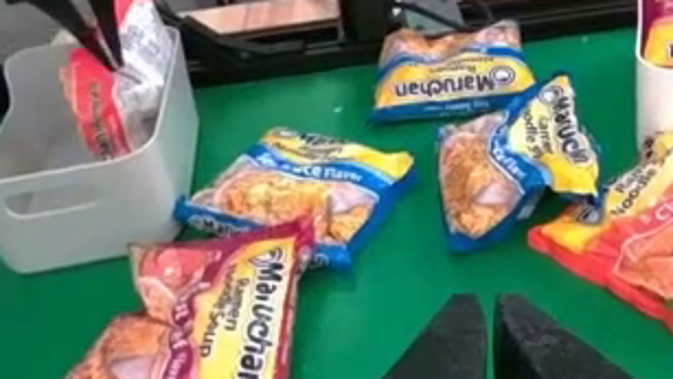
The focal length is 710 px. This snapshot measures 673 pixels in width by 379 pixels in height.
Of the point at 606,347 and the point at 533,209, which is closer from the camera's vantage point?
the point at 606,347

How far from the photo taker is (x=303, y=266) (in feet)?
1.44

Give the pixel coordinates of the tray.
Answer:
(66, 169)

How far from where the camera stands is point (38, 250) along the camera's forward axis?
49.1cm

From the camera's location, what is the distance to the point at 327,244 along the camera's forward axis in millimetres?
447

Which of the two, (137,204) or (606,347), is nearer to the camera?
(606,347)

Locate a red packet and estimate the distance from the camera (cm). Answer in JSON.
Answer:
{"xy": [101, 79], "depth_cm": 50.0}

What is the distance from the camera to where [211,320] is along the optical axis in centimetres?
38.7

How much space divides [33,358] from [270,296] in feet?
0.51

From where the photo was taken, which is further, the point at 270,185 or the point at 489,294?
the point at 270,185

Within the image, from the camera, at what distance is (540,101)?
1.573ft

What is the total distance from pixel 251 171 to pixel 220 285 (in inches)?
4.21

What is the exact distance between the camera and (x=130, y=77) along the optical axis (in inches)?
20.01

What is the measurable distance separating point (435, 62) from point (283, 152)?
0.15 m

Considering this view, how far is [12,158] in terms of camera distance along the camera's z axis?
56.7 cm

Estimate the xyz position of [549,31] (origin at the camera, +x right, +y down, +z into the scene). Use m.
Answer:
(0.198, -0.147, 0.652)

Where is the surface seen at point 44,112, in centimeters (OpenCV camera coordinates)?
(-23.2, -6.1, 61.8)

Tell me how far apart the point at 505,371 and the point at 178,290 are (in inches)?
13.79

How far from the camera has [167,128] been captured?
0.51 m
